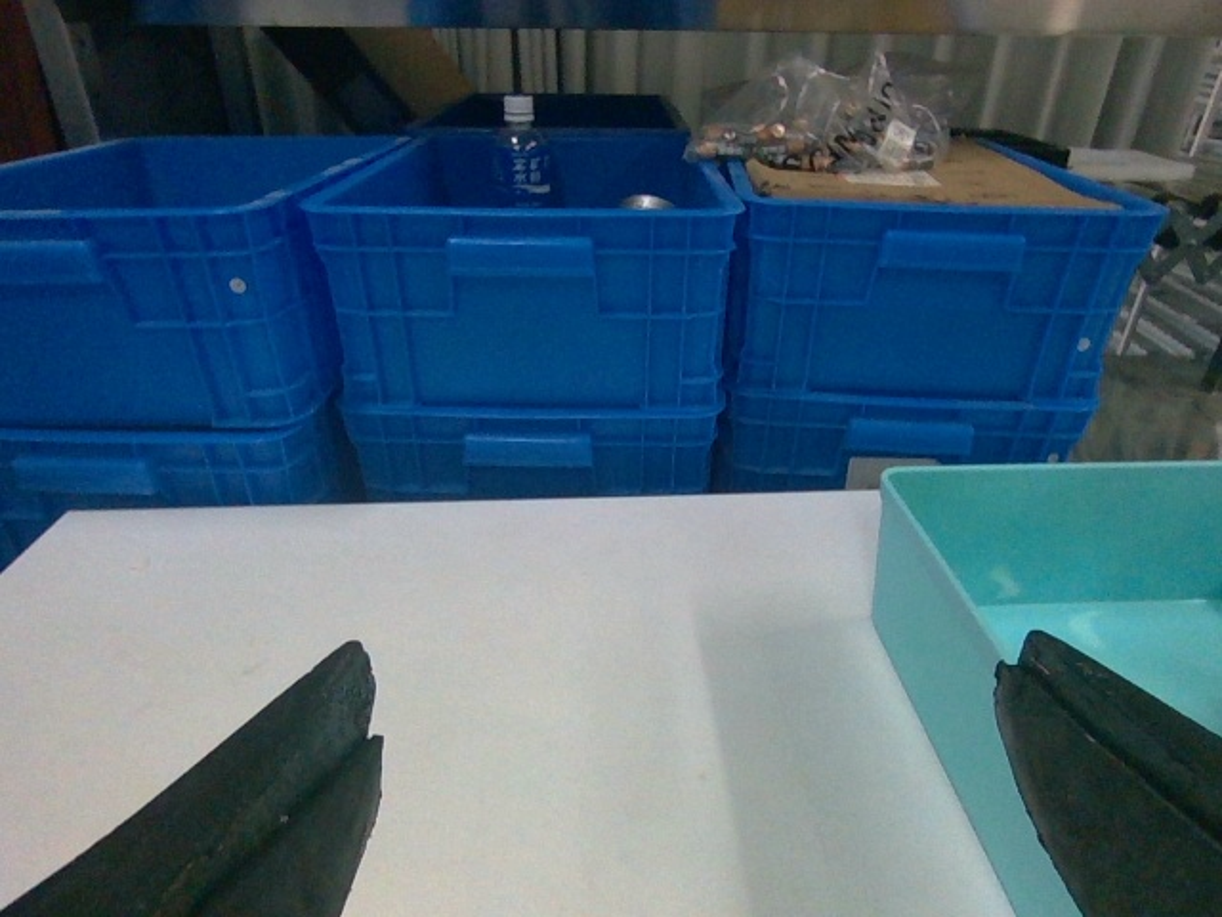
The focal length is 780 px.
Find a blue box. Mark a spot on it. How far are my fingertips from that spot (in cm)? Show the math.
Where the fingertips would meet: at (697, 653), depth ≈ 10.0 cm
Blue box: at (579, 304), depth ≈ 57.5 cm
Forward = object depth - fingertip depth = 57.5 - 10.0 = 47.5 cm
Right of the fingertips ≈ -4.6 cm
Down from the fingertips ≈ -15.2 cm
Straight-line distance = √(forward² + right² + down²) = √(47.5² + (-4.6)² + (-15.2)²) = 50.1 cm
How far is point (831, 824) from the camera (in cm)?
35.7
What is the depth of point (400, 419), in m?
0.621
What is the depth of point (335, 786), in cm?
8.8
